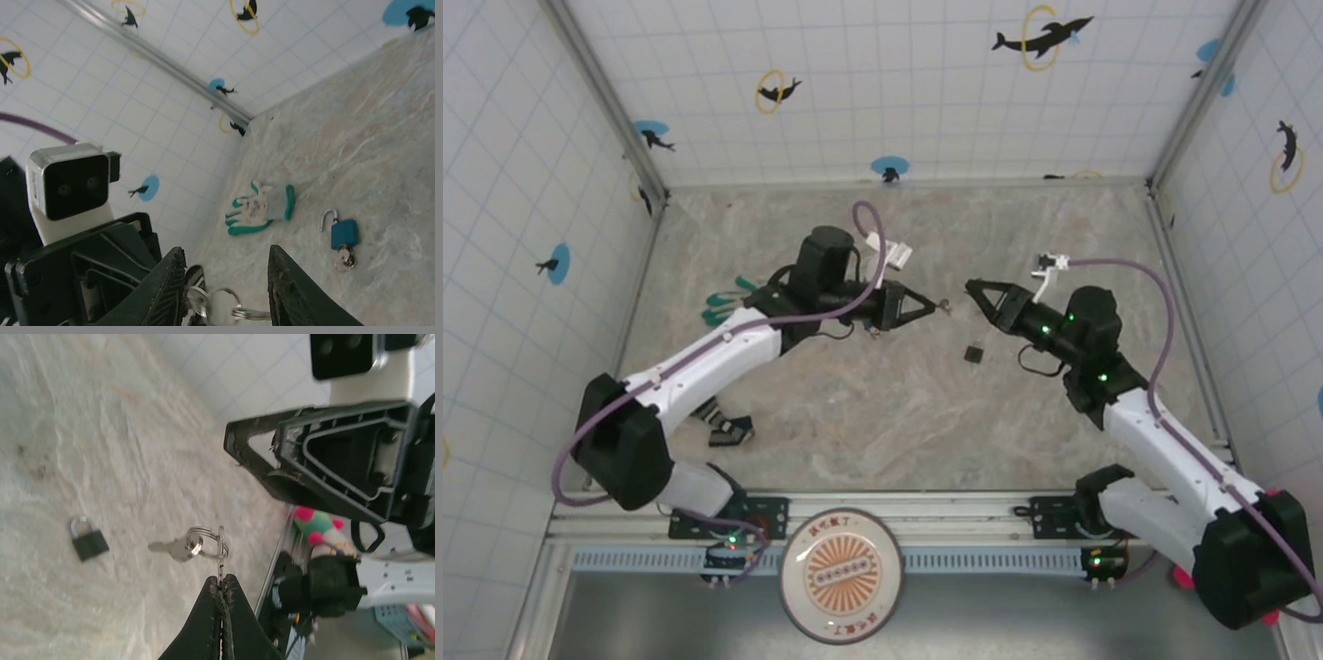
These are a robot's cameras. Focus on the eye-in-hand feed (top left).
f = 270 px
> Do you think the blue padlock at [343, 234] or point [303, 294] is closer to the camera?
point [303, 294]
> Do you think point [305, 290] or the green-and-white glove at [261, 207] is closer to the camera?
point [305, 290]
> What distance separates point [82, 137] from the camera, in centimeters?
73.5 centimeters
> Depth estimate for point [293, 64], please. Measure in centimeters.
67.0 centimeters
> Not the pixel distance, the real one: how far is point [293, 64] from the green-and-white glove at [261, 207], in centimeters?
37.4 centimeters
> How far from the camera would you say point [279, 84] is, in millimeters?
752 millimeters
